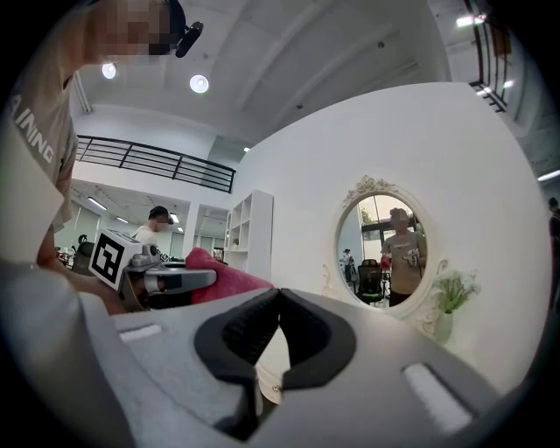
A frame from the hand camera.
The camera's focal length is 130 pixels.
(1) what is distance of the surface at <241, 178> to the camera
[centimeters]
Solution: Roughly 293.8 cm from the viewpoint.
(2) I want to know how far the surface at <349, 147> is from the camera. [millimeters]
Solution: Approximately 810 mm.
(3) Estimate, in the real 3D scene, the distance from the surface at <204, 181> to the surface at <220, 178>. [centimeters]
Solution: Best guess: 45.1 cm.
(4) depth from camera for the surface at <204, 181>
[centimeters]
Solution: Estimated at 318.4 cm.
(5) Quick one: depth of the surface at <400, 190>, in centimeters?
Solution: I'd say 52.8 cm.
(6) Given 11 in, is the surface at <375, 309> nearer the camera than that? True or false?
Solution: False.
